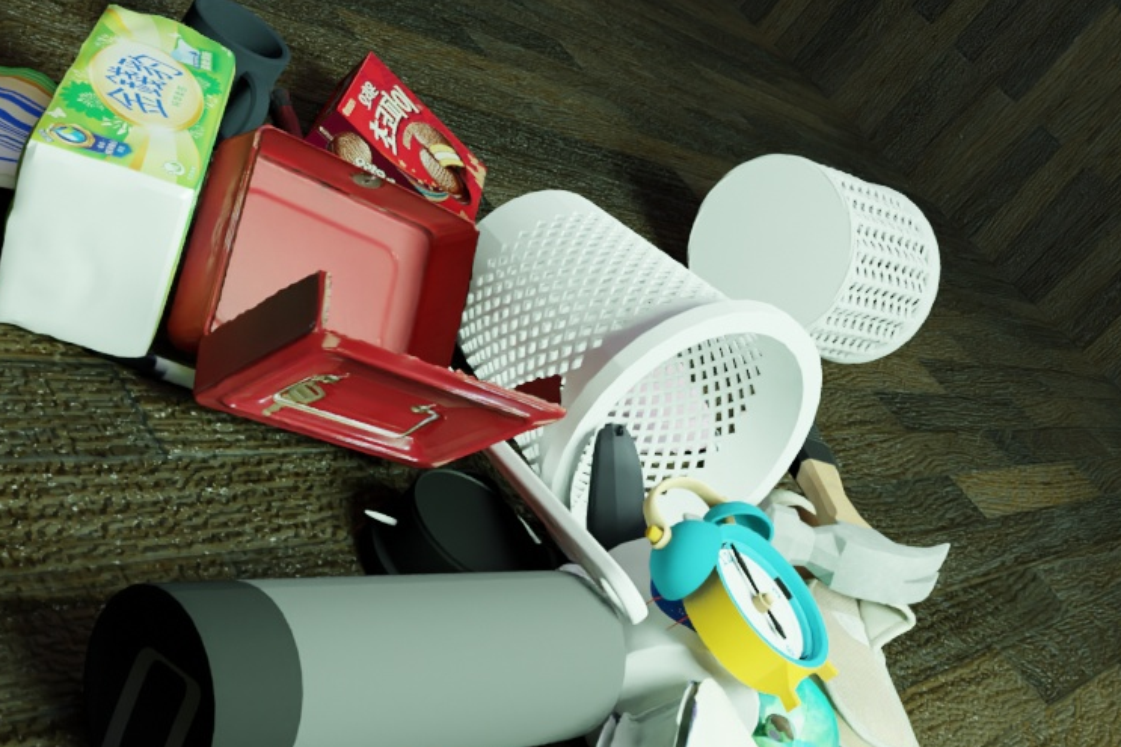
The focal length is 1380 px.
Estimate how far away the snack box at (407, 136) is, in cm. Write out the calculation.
Opposite edges: (329, 99), (486, 178)
Physical size ≈ 13.5 cm
Size in pixels = √((486 - 329)² + (178 - 99)²) = 176 px
Distance from the camera = focal length · physical size / size in pixels = 1380 · 13.5 / 176 = 105.9 cm
